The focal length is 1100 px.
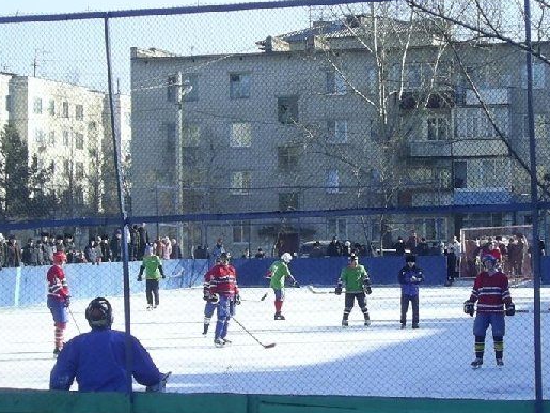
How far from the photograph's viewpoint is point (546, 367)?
51.4 feet

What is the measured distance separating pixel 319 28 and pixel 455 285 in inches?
1162

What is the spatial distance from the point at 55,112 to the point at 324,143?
88.5 inches

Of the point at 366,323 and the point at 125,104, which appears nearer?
the point at 125,104

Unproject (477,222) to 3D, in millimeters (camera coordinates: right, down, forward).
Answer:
(1668, 127, 9028)

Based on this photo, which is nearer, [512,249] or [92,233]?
[92,233]

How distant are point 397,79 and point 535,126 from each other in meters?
1.08

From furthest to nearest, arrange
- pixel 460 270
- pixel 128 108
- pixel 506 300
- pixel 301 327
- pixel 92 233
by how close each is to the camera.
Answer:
pixel 460 270 → pixel 301 327 → pixel 506 300 → pixel 92 233 → pixel 128 108

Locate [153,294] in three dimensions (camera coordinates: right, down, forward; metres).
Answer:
(-3.21, 2.32, 29.11)

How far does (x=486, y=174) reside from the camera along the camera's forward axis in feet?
25.3

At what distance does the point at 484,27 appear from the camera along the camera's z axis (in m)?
7.24

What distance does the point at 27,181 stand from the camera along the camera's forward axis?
29.1ft

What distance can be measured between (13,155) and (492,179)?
148 inches

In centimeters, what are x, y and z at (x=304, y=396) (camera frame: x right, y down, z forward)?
(21, 132, 766)

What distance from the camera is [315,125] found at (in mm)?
8112

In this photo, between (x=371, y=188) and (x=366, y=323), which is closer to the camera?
(x=371, y=188)

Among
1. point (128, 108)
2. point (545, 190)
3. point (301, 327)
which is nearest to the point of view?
point (545, 190)

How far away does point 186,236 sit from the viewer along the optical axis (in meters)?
13.3

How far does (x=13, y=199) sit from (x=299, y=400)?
113 inches

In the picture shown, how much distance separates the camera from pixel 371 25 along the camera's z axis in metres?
7.97

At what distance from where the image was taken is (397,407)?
7.50m

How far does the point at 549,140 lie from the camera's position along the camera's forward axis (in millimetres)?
7523

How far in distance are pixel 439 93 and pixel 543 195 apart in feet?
3.35
